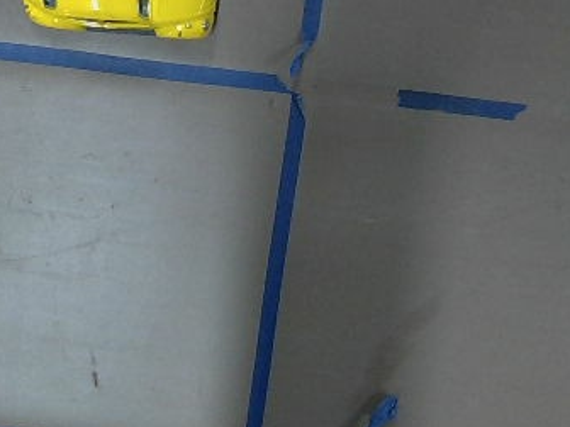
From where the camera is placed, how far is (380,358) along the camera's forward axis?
49.9 centimetres

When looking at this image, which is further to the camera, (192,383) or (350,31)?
(192,383)

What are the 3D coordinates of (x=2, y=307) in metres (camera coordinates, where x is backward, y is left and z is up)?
(-0.473, 0.174, -0.058)

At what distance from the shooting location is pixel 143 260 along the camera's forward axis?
1.551 feet

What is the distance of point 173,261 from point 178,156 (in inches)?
2.55

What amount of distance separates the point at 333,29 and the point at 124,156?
142 mm

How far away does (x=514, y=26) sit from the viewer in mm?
459

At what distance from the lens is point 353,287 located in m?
0.487

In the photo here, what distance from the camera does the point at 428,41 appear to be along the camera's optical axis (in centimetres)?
45.7

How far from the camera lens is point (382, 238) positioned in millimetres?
481

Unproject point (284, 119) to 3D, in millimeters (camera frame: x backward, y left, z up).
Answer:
(-460, 1, 55)

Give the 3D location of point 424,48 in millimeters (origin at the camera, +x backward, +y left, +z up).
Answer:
(-457, -80, 95)

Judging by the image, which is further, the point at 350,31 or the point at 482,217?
the point at 482,217

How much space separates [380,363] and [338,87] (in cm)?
17.4

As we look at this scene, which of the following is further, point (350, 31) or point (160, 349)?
point (160, 349)

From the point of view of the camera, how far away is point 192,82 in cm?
45.1

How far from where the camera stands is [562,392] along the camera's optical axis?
513mm

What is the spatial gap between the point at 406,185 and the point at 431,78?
0.211ft

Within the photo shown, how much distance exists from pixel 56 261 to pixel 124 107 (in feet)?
0.339

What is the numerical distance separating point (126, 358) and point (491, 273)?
230 millimetres

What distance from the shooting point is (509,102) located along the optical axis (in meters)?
0.468
